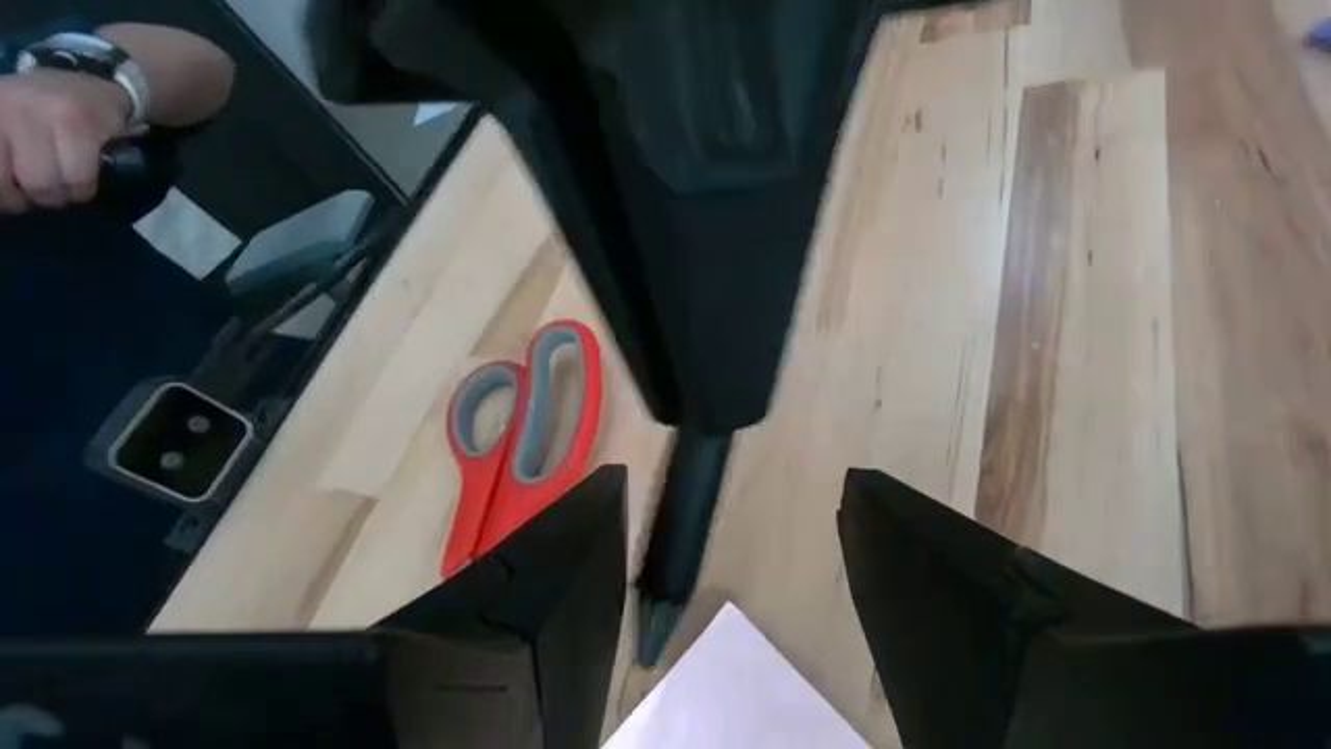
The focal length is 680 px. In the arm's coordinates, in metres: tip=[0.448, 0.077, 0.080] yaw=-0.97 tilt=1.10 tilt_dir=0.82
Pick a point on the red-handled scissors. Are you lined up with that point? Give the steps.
Red-handled scissors: at (510, 489)
Going straight down, the gripper lands at: (743, 489)
Offset right in the picture ≈ -0.105 m
Offset up in the picture ≈ 0.062 m
Picture right, in the arm's axes = (cos(yaw), sin(yaw)) = (cos(-0.97), sin(-0.97)) = (0.565, -0.825)
Picture up, in the arm's axes = (-sin(yaw), cos(yaw)) = (0.825, 0.565)
Move = offset right × picture right + offset up × picture up = -0.105 × (0.565, -0.825) + 0.062 × (0.825, 0.565) = (-0.008, 0.122) m
Target = tip + move = (0.448, 0.077) + (-0.008, 0.122) = (0.440, 0.199) m
Length of the move = √((-0.008)² + 0.122²) = 0.122 m
Lined up (within 0.02 m)? 0.122 ≥ 0.02, so no
